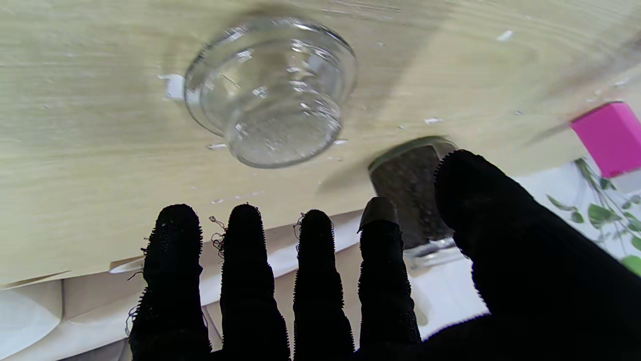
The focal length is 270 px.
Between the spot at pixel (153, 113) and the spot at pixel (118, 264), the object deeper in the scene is the spot at pixel (118, 264).
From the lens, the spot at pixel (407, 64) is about 7.6 in away.
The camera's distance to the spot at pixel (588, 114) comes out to 16.6 in.
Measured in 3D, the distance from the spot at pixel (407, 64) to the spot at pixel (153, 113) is 6.8 in.
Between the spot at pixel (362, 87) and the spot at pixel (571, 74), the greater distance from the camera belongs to the spot at pixel (571, 74).
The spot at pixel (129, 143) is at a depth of 7.5 in.
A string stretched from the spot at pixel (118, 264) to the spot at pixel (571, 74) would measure 28.2 in.
